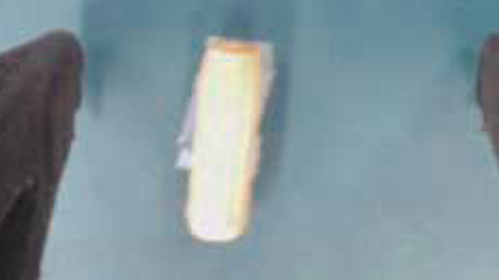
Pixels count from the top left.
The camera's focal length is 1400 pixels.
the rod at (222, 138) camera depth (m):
0.160
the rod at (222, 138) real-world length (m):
0.025
